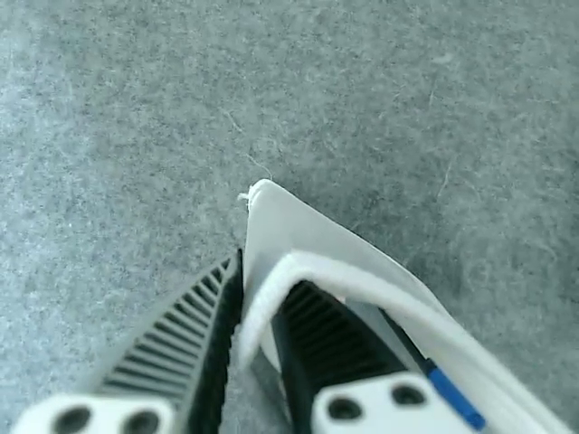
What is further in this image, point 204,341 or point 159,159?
point 159,159

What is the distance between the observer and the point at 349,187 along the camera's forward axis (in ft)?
1.06

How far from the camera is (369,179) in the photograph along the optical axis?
0.33m

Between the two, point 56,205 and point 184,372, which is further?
point 56,205

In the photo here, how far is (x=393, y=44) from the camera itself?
35.9cm

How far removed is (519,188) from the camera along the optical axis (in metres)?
0.35

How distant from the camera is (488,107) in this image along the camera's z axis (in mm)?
358

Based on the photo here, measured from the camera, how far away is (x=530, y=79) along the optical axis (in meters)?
0.37

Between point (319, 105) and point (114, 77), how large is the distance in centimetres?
16.4

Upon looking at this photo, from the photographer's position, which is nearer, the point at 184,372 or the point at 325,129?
the point at 184,372

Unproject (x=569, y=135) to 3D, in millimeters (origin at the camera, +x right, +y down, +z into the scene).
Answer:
(249, -75, 365)

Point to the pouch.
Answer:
(298,235)

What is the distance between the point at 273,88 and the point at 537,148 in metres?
0.23

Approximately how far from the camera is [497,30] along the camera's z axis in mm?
379

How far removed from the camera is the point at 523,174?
1.144 ft

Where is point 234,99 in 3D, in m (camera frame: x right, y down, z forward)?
(-0.044, -0.097, 0.329)

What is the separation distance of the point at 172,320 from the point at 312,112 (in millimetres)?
263

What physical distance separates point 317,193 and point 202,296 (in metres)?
0.22
